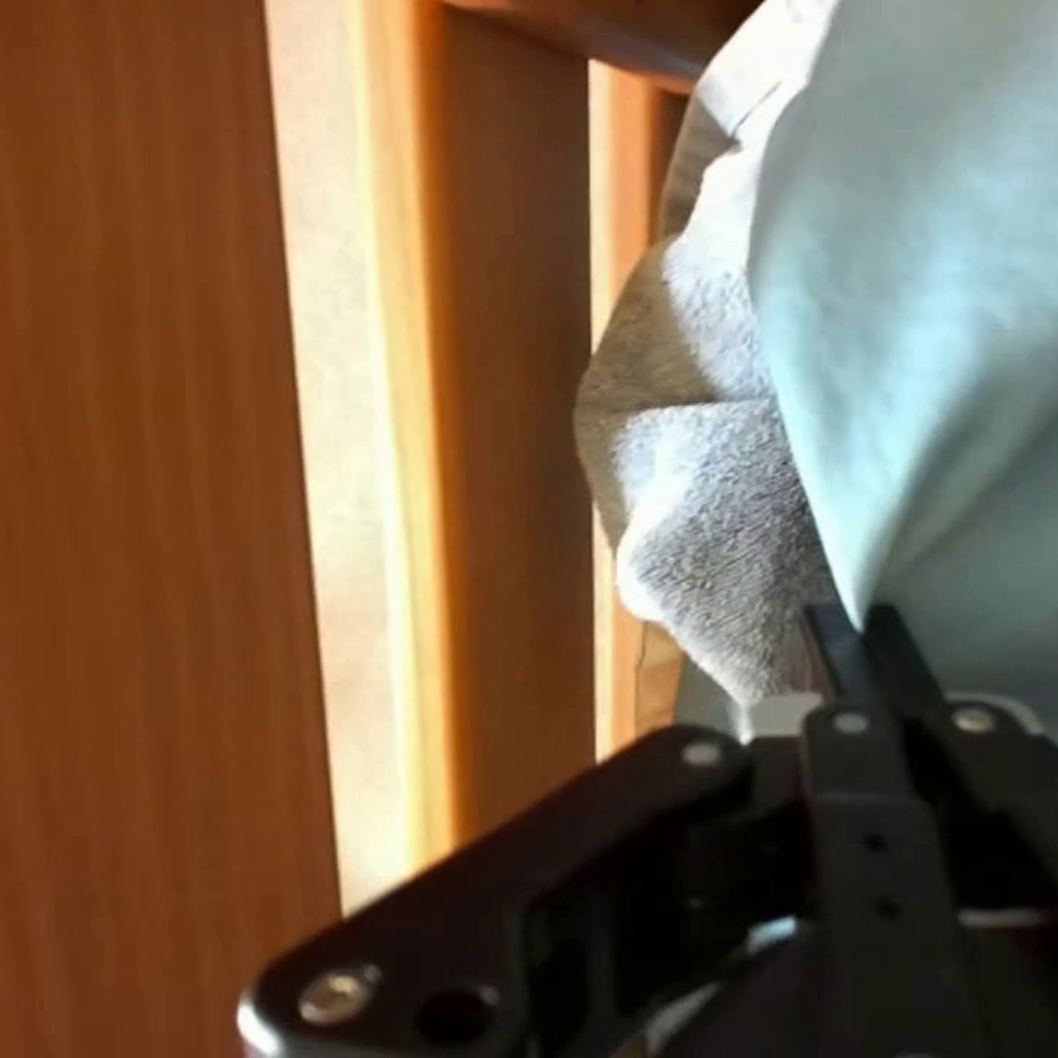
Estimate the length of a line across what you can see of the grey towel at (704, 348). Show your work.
Actual span ≈ 20.3 cm
Edge pixels: (704, 669), (705, 74)
Apparent span = √((705 − 704)² + (669 − 74)²) = 595 px
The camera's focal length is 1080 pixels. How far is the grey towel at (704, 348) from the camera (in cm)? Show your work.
Depth = focal length × actual span ÷ apparent span = 1080 × 20.3 ÷ 595 = 36.8 cm
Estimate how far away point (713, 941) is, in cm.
12.2
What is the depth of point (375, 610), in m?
0.406
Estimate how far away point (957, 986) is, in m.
0.077
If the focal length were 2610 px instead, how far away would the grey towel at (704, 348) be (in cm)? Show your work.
Depth = focal length × actual span ÷ apparent span = 2610 × 20.3 ÷ 595 = 89.0 cm
